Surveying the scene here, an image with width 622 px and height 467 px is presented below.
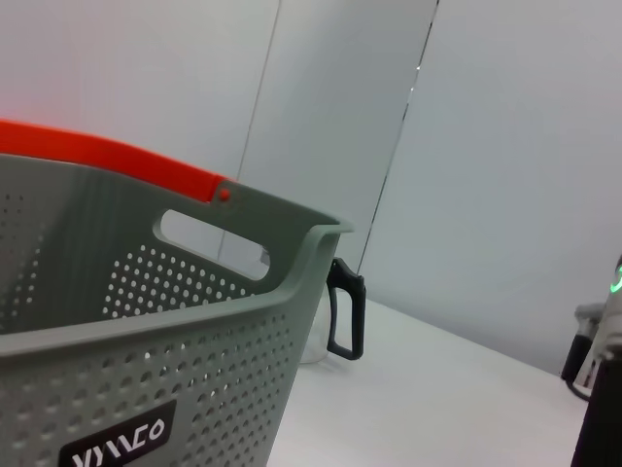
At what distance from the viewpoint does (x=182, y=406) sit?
0.265 m

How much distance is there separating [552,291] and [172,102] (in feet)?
2.060

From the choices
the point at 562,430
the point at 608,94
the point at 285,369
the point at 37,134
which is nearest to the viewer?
the point at 285,369

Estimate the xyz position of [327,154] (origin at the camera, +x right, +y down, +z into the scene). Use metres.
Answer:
(0.030, -0.114, 0.808)

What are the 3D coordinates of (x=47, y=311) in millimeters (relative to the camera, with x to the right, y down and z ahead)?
(-205, 59, 475)

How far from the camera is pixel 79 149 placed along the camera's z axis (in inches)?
18.14

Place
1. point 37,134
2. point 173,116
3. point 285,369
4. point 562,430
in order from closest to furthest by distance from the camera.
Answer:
point 285,369 < point 37,134 < point 173,116 < point 562,430

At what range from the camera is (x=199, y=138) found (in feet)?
1.957

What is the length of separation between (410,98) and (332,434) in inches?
24.14

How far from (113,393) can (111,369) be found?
1.2 cm

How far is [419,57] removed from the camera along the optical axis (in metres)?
0.941

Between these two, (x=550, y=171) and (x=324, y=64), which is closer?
(x=324, y=64)

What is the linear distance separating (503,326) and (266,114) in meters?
0.509

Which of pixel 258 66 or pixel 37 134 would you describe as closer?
pixel 37 134

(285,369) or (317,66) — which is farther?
(317,66)

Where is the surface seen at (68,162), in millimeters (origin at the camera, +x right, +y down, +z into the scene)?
(-181, -57, 456)

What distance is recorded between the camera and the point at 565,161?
86.8cm

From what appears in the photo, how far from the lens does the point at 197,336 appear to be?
0.257 metres

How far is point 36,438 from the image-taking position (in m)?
0.202

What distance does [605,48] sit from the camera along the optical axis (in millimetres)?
837

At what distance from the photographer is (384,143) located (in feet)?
3.073

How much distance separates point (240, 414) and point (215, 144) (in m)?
0.361

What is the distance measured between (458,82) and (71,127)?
63.5 centimetres
